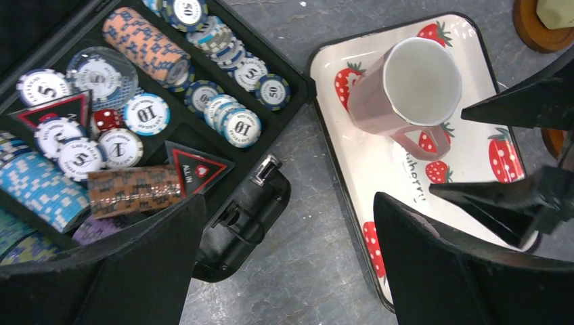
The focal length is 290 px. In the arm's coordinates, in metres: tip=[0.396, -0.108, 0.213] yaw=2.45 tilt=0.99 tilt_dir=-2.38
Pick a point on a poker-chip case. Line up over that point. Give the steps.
Poker-chip case: pixel (246, 199)
Going straight down, the gripper lands at: (258, 196)
Gap right in the image ≈ -0.014 m
Gap up in the image ≈ -0.004 m
Image right, in the arm's axes = (cos(yaw), sin(yaw)) = (cos(2.45), sin(2.45)) = (-0.770, 0.638)
Image up, in the arm's axes = (-sin(yaw), cos(yaw)) = (-0.638, -0.770)
Move = gap right × image right + gap up × image up = -0.014 × (-0.770, 0.638) + (-0.004) × (-0.638, -0.770) = (0.013, -0.006) m
Target = tip + move = (0.396, -0.108) + (0.013, -0.006) = (0.409, -0.114) m
Length of the move = √(0.013² + (-0.006)²) = 0.014 m
Already lined up (within 0.02 m)? 0.014 < 0.02, so yes
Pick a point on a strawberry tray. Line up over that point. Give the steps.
Strawberry tray: pixel (376, 166)
Going straight down, the gripper lands at: (258, 196)
Gap right in the image ≈ 0.150 m
Gap up in the image ≈ 0.037 m
Image right, in the arm's axes = (cos(yaw), sin(yaw)) = (cos(2.45), sin(2.45)) = (-0.770, 0.638)
Image up, in the arm's axes = (-sin(yaw), cos(yaw)) = (-0.638, -0.770)
Move = gap right × image right + gap up × image up = 0.150 × (-0.770, 0.638) + 0.037 × (-0.638, -0.770) = (-0.139, 0.067) m
Target = tip + move = (0.396, -0.108) + (-0.139, 0.067) = (0.257, -0.041) m
Length of the move = √((-0.139)² + 0.067²) = 0.154 m
Already lined up (within 0.02 m)? 0.154 ≥ 0.02, so no
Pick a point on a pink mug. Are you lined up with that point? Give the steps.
Pink mug: pixel (415, 84)
Going straight down, the gripper lands at: (258, 196)
Gap right in the image ≈ 0.144 m
Gap up in the image ≈ 0.108 m
Image right, in the arm's axes = (cos(yaw), sin(yaw)) = (cos(2.45), sin(2.45)) = (-0.770, 0.638)
Image up, in the arm's axes = (-sin(yaw), cos(yaw)) = (-0.638, -0.770)
Move = gap right × image right + gap up × image up = 0.144 × (-0.770, 0.638) + 0.108 × (-0.638, -0.770) = (-0.180, 0.009) m
Target = tip + move = (0.396, -0.108) + (-0.180, 0.009) = (0.216, -0.099) m
Length of the move = √((-0.180)² + 0.009²) = 0.180 m
Lined up (within 0.02 m)? 0.180 ≥ 0.02, so no
